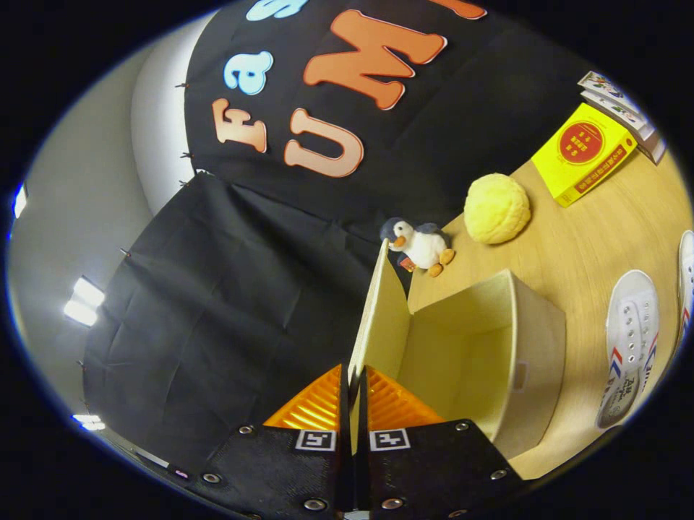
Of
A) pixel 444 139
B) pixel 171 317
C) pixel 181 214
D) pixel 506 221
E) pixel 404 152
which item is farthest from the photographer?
pixel 181 214

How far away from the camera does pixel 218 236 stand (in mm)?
987

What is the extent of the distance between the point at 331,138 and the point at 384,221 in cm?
46.0

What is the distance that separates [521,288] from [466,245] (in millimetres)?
442

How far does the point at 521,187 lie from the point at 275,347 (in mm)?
1017

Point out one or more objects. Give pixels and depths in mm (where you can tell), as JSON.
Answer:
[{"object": "table", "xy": [576, 246]}, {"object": "storage box", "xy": [489, 354], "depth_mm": 327}]

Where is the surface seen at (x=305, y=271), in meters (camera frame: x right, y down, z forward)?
(-0.185, 0.056, 1.042)

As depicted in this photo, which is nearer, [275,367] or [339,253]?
[275,367]

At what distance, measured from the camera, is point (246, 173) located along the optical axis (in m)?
1.003

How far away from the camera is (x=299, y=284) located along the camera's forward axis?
100.7cm

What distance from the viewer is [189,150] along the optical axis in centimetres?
94.1

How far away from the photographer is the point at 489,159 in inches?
21.89

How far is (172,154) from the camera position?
0.991 m

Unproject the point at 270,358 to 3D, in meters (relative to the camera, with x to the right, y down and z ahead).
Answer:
(-0.316, 0.459, 0.858)

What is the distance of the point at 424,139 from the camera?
597 millimetres

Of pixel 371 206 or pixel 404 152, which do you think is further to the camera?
pixel 371 206

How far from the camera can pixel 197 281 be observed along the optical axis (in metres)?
0.887

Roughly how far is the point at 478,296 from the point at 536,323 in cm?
9.6
